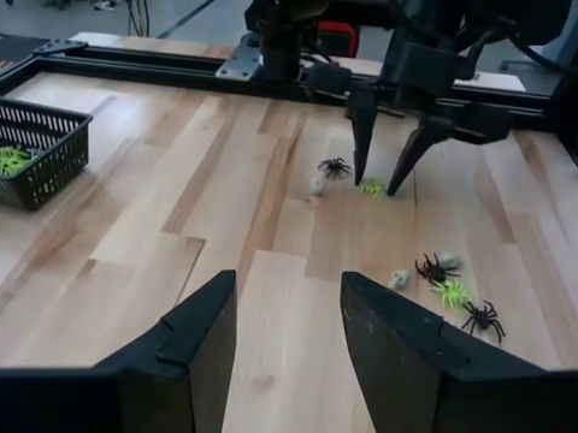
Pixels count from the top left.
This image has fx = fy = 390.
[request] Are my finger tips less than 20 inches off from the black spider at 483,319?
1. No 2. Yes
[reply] 2
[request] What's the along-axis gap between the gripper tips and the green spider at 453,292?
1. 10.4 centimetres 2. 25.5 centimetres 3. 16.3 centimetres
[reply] 3
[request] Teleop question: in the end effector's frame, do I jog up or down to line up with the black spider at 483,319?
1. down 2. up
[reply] 1
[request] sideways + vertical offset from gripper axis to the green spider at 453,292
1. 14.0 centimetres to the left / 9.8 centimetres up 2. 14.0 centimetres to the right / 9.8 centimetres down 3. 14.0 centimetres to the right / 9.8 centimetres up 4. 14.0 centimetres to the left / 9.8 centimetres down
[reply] 2
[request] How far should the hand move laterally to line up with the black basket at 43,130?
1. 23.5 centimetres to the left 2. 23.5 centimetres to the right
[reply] 1
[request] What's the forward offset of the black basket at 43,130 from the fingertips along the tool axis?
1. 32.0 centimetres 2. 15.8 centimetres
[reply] 1
